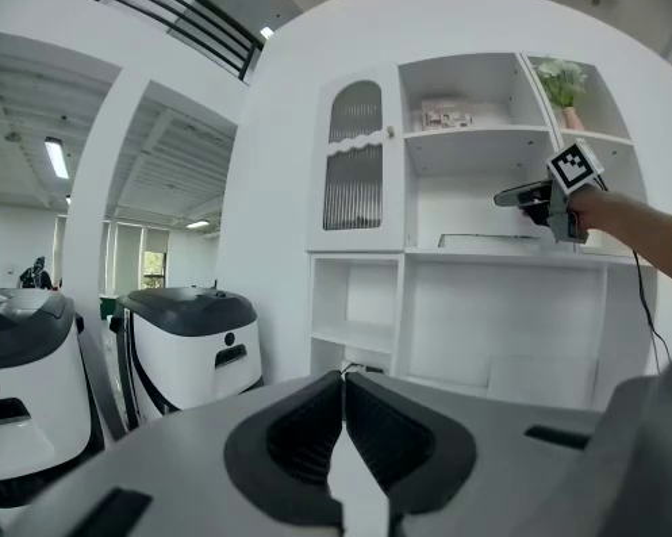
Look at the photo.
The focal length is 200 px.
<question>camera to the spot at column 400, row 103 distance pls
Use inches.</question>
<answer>It's roughly 19.0 in from the lens.</answer>
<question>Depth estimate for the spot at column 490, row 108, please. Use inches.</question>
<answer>Estimated at 21.6 in.</answer>
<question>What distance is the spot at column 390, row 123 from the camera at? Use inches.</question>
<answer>Approximately 19.5 in.</answer>
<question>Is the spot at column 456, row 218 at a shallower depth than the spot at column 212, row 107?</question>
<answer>yes</answer>
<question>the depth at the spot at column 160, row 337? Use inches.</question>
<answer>Approximately 21.3 in.</answer>
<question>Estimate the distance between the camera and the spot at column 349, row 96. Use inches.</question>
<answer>Somewhere near 22.4 in.</answer>
